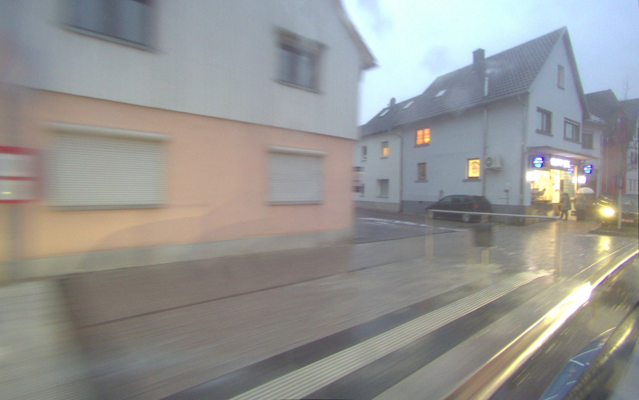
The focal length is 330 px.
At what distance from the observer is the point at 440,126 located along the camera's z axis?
71.7 ft

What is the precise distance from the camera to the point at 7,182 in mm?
4484

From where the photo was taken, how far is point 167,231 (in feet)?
20.4

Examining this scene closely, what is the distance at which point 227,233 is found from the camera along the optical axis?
6977 millimetres

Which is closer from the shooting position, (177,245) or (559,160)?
(177,245)

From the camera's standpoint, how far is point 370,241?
379 inches

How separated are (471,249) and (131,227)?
7912 millimetres

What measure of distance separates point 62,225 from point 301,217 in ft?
15.5

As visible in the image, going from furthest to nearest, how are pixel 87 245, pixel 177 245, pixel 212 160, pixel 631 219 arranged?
pixel 631 219 > pixel 212 160 > pixel 177 245 > pixel 87 245

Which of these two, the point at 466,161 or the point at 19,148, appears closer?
the point at 19,148

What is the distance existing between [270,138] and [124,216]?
335cm

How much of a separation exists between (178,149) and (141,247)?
1842 mm

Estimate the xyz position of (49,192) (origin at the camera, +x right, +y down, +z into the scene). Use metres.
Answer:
(-4.10, -0.05, 5.10)

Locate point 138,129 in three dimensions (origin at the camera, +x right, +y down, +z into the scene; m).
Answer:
(-3.13, -1.14, 5.84)

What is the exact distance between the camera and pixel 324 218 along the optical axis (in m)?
8.73

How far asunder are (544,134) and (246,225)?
1751 cm

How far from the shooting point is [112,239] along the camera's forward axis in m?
5.66

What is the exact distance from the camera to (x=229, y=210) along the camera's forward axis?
23.0 feet

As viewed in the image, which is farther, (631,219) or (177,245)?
(631,219)

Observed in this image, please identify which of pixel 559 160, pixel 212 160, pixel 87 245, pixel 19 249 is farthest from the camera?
pixel 559 160

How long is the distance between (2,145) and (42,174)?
0.65 m

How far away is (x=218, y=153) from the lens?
6.82 meters

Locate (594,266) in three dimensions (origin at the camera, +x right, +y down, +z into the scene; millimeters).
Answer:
(5992, 1457, 7091)
